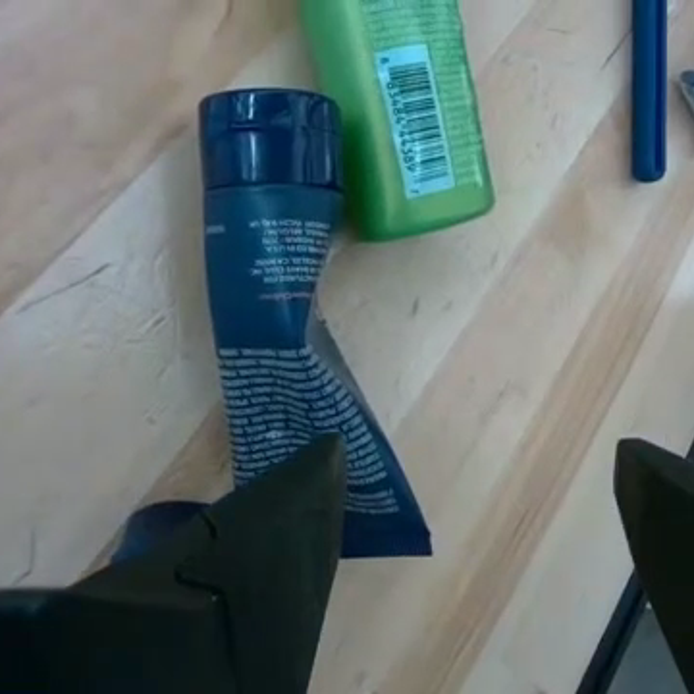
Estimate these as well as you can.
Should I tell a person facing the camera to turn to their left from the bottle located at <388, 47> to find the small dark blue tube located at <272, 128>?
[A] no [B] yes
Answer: [A]
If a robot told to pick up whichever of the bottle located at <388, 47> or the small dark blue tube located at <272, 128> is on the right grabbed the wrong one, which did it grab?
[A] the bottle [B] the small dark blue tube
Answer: [B]
